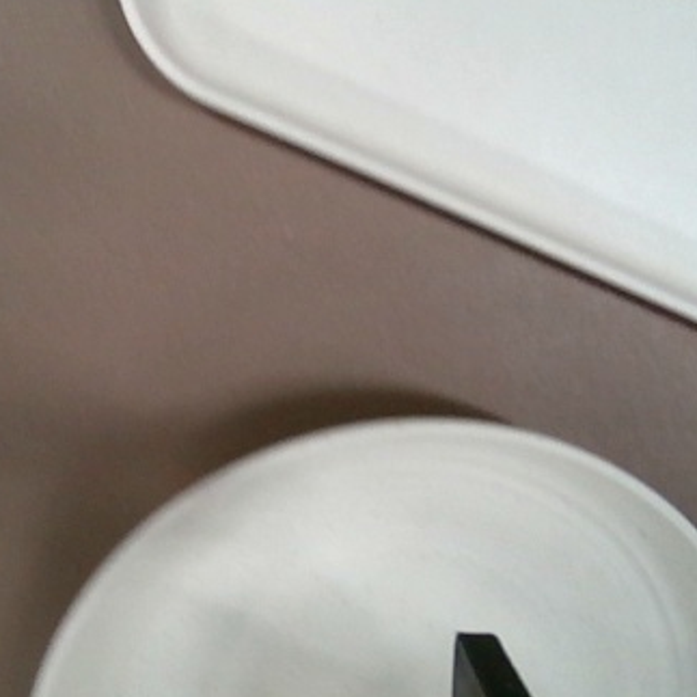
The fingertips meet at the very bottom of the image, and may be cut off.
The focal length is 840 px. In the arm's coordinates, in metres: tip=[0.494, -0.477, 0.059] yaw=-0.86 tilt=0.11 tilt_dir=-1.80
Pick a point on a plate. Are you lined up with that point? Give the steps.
Plate: at (298, 594)
Going straight down, the gripper lands at: (205, 564)
Gap right in the image ≈ 0.025 m
Gap up in the image ≈ -0.012 m
Image right, in the arm's axes = (cos(yaw), sin(yaw)) = (cos(-0.86), sin(-0.86)) = (0.652, -0.758)
Image up, in the arm's axes = (-sin(yaw), cos(yaw)) = (0.758, 0.652)
Move = gap right × image right + gap up × image up = 0.025 × (0.652, -0.758) + (-0.012) × (0.758, 0.652) = (0.007, -0.027) m
Goal = tip + move = (0.494, -0.477) + (0.007, -0.027) = (0.501, -0.504) m
Distance to move = √(0.007² + (-0.027)²) = 0.028 m
Lined up (within 0.02 m)? 0.028 ≥ 0.02, so no
